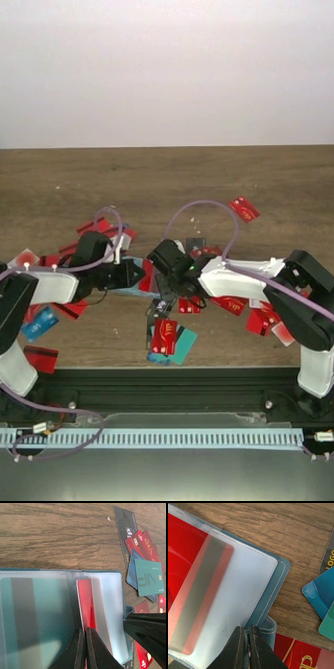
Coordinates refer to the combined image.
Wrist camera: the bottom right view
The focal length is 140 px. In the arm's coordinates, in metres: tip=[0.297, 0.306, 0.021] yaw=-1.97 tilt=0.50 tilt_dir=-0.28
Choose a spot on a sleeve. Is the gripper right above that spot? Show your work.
Sleeve: at (172, 568)
Going straight down, the gripper lands at: (246, 634)
Offset right in the image ≈ -0.050 m
Offset up in the image ≈ 0.045 m
Image right, in the arm's axes = (cos(yaw), sin(yaw)) = (cos(-1.97), sin(-1.97)) = (-0.389, -0.921)
Image up, in the arm's axes = (-sin(yaw), cos(yaw)) = (0.921, -0.389)
Move = offset right × image right + offset up × image up = -0.050 × (-0.389, -0.921) + 0.045 × (0.921, -0.389) = (0.061, 0.029) m
Goal = tip + move = (0.297, 0.306) + (0.061, 0.029) = (0.358, 0.335) m
Distance to move = √(0.061² + 0.029²) = 0.068 m
Lined up (within 0.02 m)? 0.068 ≥ 0.02, so no
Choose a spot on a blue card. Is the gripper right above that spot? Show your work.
Blue card: at (328, 589)
Going straight down, the gripper lands at: (246, 634)
Offset right in the image ≈ 0.059 m
Offset up in the image ≈ 0.032 m
Image right, in the arm's axes = (cos(yaw), sin(yaw)) = (cos(-1.97), sin(-1.97)) = (-0.389, -0.921)
Image up, in the arm's axes = (-sin(yaw), cos(yaw)) = (0.921, -0.389)
Move = offset right × image right + offset up × image up = 0.059 × (-0.389, -0.921) + 0.032 × (0.921, -0.389) = (0.007, -0.067) m
Goal = tip + move = (0.297, 0.306) + (0.007, -0.067) = (0.304, 0.239) m
Distance to move = √(0.007² + (-0.067)²) = 0.067 m
Lined up (within 0.02 m)? 0.067 ≥ 0.02, so no
